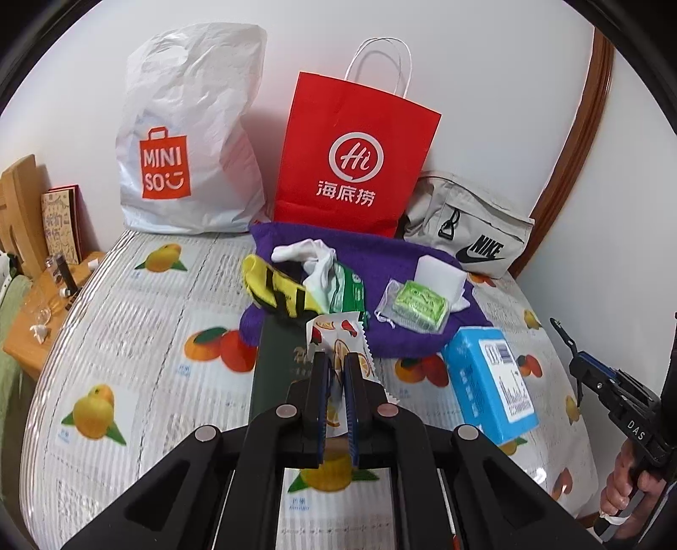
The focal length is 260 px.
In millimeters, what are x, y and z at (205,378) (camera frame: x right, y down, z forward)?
(-130, 86, 232)

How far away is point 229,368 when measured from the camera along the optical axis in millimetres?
248

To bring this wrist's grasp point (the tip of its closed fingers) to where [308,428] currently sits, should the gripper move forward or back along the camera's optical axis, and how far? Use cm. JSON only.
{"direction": "back", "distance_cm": 6.2}

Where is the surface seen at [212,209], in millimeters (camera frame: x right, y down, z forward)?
(-178, -124, 337)

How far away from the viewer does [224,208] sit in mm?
349

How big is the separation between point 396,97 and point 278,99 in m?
0.22

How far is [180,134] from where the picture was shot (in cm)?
23.2

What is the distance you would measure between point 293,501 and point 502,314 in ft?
1.64

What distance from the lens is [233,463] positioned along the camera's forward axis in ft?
0.20

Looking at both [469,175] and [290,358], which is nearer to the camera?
[290,358]

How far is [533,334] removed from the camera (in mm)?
443

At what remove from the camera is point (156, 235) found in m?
0.35

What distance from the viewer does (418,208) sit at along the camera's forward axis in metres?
0.47

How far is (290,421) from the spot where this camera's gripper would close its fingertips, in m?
0.06

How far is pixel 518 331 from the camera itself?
43.4 centimetres

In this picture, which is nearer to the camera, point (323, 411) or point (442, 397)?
point (323, 411)

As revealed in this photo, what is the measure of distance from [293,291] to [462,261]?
1.243 feet

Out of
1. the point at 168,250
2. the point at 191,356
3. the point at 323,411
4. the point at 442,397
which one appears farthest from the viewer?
the point at 168,250

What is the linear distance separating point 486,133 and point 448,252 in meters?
0.32

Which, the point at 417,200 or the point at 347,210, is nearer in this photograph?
the point at 347,210

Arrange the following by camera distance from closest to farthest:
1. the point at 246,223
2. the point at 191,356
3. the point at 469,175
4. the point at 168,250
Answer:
the point at 191,356 → the point at 168,250 → the point at 246,223 → the point at 469,175

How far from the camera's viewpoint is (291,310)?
25.1 centimetres

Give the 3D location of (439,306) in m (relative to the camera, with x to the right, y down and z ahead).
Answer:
(0.150, 0.018, 0.350)

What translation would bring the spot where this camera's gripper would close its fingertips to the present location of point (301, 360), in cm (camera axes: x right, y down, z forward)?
(-2.7, 2.1, 8.1)

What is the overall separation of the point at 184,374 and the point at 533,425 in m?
0.41

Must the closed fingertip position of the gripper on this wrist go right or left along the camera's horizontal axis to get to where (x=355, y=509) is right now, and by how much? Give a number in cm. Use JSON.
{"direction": "right", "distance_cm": 2.0}

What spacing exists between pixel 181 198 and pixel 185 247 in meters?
0.08
